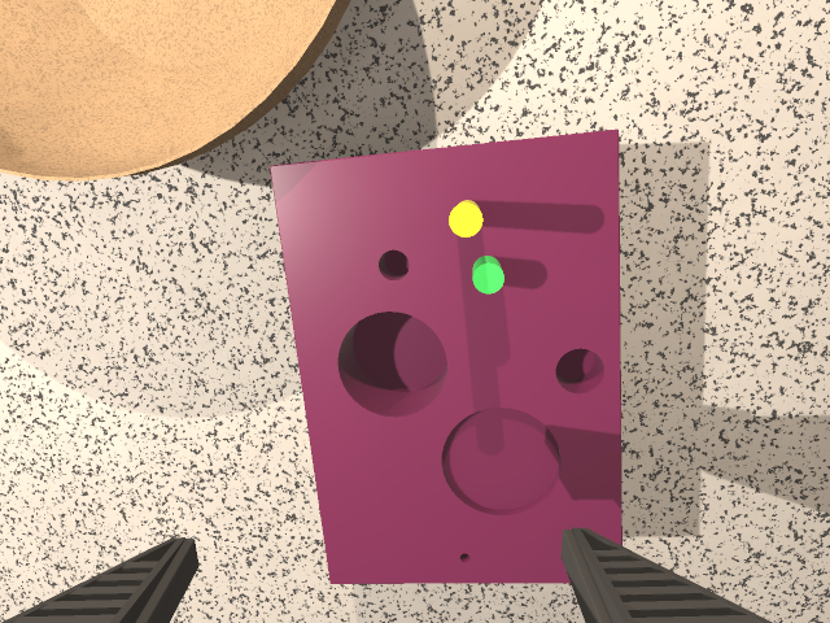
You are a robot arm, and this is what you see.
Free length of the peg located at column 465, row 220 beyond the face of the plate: 2.3 inches
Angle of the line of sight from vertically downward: 14 degrees
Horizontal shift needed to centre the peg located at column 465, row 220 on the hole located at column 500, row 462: 4.4 inches
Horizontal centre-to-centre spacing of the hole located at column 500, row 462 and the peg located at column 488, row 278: 3.5 inches
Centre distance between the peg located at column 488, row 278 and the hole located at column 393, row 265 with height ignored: 1.5 inches
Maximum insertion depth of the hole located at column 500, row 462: 0.2 inches
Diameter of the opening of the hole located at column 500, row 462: 2.1 inches
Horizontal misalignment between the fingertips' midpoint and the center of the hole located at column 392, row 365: 0.6 inches
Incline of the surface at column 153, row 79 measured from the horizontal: 41 degrees
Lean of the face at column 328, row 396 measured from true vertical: 90 degrees
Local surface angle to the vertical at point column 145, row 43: 90 degrees
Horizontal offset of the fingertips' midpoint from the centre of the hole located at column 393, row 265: 2.0 inches
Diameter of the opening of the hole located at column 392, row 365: 1.9 inches
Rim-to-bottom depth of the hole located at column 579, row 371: 0.7 inches
